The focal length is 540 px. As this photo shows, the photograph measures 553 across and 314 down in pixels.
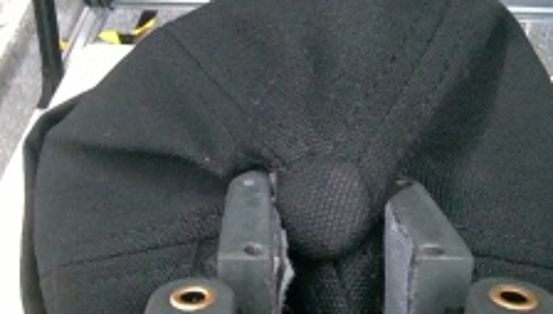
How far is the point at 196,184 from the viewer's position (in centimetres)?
11.2

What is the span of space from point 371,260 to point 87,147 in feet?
0.24

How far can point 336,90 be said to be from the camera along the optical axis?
110mm

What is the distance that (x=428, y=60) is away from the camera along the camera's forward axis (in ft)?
0.37

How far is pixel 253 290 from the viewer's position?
0.254 feet

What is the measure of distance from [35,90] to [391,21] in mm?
1506

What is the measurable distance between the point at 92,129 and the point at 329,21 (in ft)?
0.20

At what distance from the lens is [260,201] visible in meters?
0.09

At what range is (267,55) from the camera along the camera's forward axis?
0.400 ft

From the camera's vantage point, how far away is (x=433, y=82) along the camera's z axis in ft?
0.36

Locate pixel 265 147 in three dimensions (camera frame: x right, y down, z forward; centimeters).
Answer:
(-0.2, -0.2, 10.5)

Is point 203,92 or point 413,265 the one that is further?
point 203,92

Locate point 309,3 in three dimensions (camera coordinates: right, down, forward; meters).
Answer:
(0.008, -0.037, 0.132)

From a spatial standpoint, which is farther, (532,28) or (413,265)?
(532,28)

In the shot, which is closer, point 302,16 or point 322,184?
point 322,184

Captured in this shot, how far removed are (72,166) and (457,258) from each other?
92mm

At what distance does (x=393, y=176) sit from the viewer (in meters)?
0.10

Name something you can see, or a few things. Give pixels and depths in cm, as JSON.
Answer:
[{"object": "cloth", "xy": [485, 134], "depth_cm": 11.4}]
